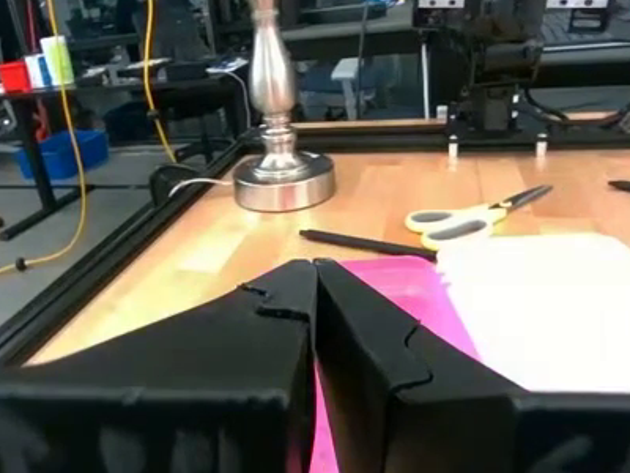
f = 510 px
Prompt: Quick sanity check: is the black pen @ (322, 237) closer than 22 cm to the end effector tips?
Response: no

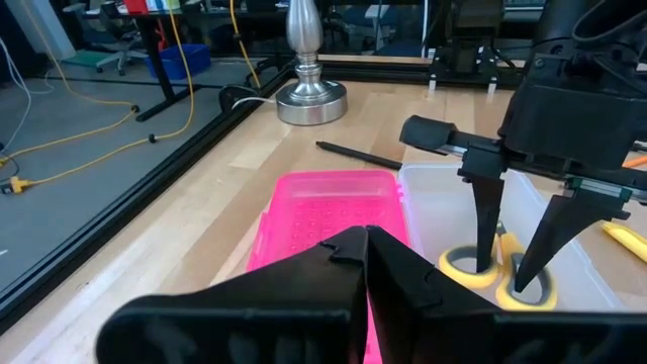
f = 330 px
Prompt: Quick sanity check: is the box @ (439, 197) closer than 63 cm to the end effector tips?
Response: yes

